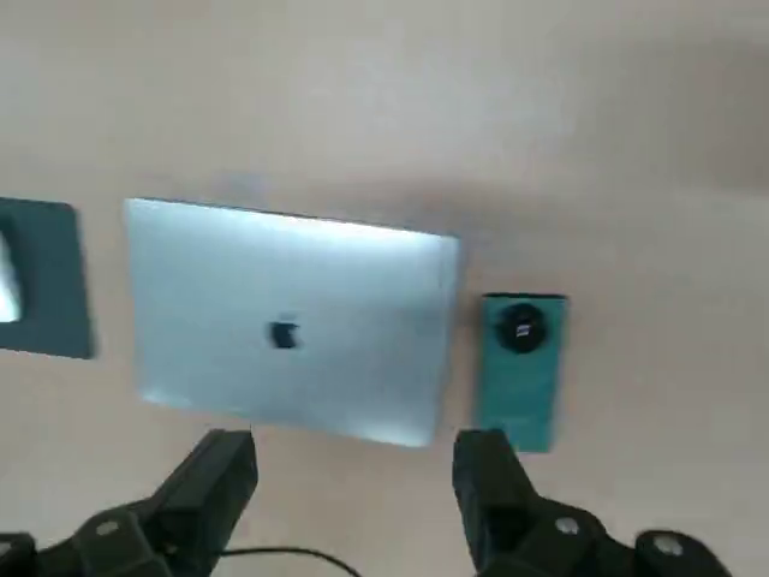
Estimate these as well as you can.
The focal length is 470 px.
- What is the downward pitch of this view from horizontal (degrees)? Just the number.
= 72
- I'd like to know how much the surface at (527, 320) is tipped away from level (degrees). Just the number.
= 13
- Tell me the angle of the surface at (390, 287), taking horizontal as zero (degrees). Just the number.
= 0
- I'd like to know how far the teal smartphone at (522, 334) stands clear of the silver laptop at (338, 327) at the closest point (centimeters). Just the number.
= 2.4
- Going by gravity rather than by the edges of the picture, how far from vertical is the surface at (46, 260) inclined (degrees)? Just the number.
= 90
